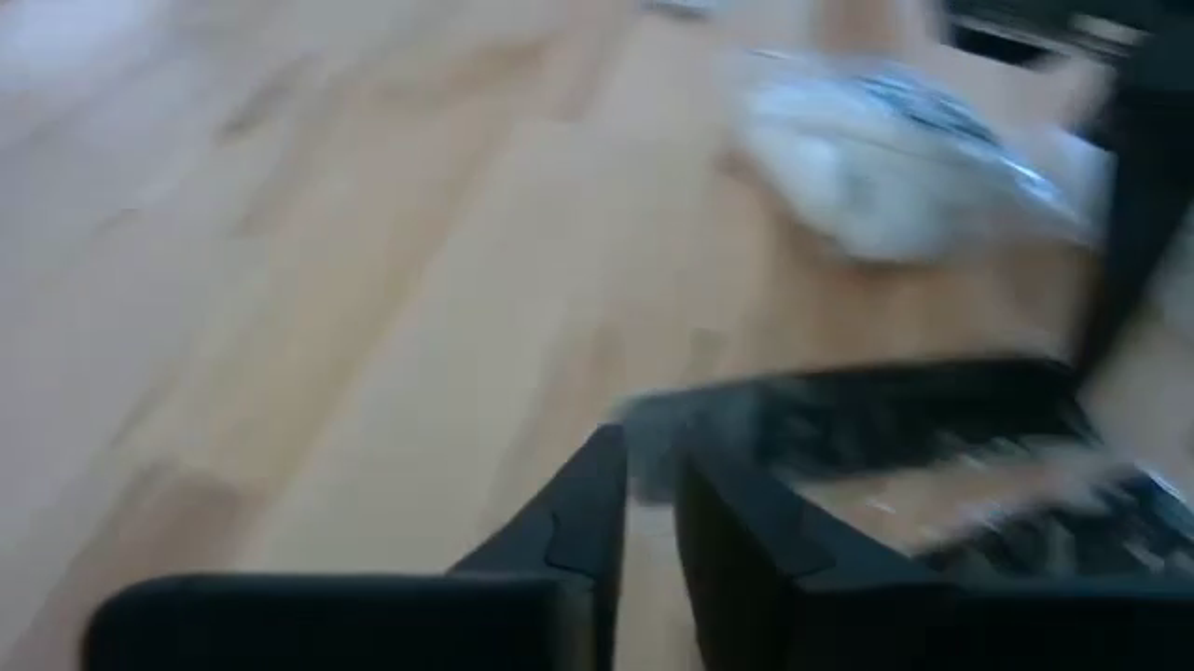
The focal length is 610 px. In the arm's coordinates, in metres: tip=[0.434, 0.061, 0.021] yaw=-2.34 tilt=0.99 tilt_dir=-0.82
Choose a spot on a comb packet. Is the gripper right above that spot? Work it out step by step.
Comb packet: pixel (896, 420)
Going straight down, the gripper lands at: (635, 511)
Offset right in the picture ≈ 0.068 m
Offset up in the picture ≈ 0.025 m
Picture right, in the arm's axes = (cos(yaw), sin(yaw)) = (cos(-2.34), sin(-2.34)) = (-0.696, -0.718)
Picture up, in the arm's axes = (-sin(yaw), cos(yaw)) = (0.718, -0.696)
Move = offset right × picture right + offset up × picture up = 0.068 × (-0.696, -0.718) + 0.025 × (0.718, -0.696) = (-0.029, -0.066) m
Target = tip + move = (0.434, 0.061) + (-0.029, -0.066) = (0.405, -0.005) m
Length of the move = √((-0.029)² + (-0.066)²) = 0.072 m
Lined up (within 0.02 m)? 0.072 ≥ 0.02, so no
